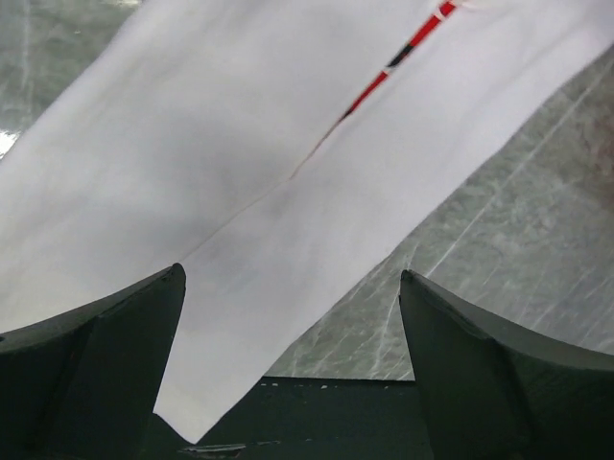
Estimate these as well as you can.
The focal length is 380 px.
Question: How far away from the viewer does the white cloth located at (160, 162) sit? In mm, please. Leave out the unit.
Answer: 219

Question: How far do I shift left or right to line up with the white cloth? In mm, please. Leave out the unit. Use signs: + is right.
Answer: -80

